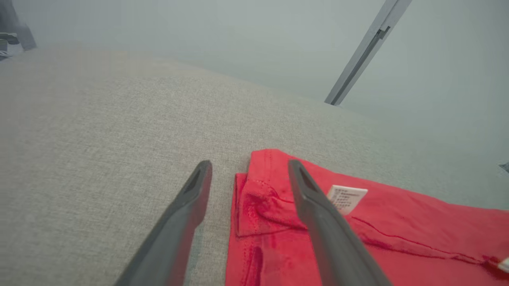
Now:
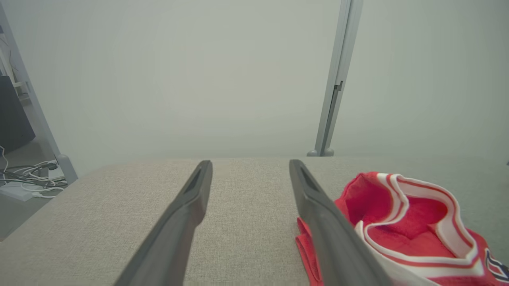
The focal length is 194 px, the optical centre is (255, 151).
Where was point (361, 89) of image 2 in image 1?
[404, 45]
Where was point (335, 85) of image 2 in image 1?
[379, 30]
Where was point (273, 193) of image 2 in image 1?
[291, 130]
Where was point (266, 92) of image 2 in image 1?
[298, 8]
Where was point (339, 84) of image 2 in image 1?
[384, 30]
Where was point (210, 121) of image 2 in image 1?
[218, 26]
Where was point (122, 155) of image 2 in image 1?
[98, 41]
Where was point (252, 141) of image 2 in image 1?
[261, 68]
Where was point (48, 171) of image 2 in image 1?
[7, 45]
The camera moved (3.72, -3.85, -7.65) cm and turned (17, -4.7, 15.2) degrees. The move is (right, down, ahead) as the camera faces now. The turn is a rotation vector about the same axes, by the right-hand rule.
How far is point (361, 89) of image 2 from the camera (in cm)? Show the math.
Match in image 1: (404, 45)
Lens distortion: too large to triangulate
Estimated depth ≈ 68.7 cm
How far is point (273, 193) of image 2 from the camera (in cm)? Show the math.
Match in image 1: (291, 130)
Lens distortion: small
With the camera's turn undone = (291, 130) rotated by (-17, 4.7, -15.2) degrees = (309, 176)
Parallax in x = 309 - 273 = 36 px
Pixels from centre = 309 - 255 = 54 px
Depth = (focal length · move right - pixels from centre · move ahead) / parallax = (194 · 3.72 - 54 · (-7.65)) / 36 = (721.68 - (-413.1)) / 36 = 1134.78 / 36 = 31.5 cm
